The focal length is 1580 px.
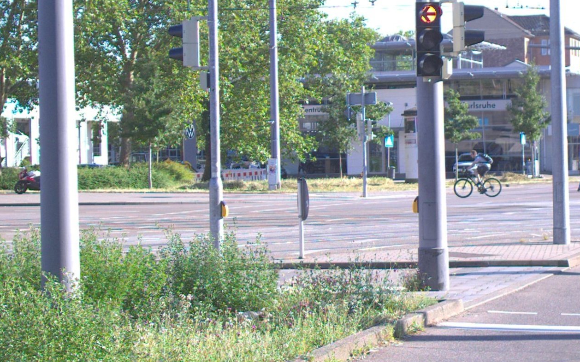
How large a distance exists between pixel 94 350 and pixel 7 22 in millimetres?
64807

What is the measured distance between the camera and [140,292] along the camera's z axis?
13.3 m

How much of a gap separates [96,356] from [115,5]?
67.9 metres

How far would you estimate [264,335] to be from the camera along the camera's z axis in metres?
12.3

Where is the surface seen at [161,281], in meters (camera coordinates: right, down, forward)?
(-1.12, 0.87, 13.81)

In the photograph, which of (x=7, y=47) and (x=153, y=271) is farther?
(x=7, y=47)

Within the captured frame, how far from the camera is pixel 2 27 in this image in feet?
237

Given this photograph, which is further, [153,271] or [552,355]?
[153,271]

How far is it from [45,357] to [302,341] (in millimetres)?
2603

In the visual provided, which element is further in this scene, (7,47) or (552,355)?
(7,47)

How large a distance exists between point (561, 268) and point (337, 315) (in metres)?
9.70

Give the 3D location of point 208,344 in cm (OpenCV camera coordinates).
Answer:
(-57, 114, 1108)

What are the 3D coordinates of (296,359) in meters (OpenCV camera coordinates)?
(0.04, 1.17, 10.46)

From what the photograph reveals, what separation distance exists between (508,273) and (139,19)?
5789 centimetres

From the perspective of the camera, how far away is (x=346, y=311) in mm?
12164

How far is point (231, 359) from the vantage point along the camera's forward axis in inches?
403

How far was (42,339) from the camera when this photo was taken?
29.9 feet

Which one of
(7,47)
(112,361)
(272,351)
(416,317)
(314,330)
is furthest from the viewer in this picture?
(7,47)

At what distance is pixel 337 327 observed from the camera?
1154cm

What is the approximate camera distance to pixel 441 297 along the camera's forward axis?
16.6 m

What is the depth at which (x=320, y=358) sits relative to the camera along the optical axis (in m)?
10.8

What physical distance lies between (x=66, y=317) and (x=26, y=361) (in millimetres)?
342

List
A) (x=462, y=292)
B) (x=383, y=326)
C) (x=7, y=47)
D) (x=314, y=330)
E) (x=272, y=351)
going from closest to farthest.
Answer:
1. (x=272, y=351)
2. (x=314, y=330)
3. (x=383, y=326)
4. (x=462, y=292)
5. (x=7, y=47)
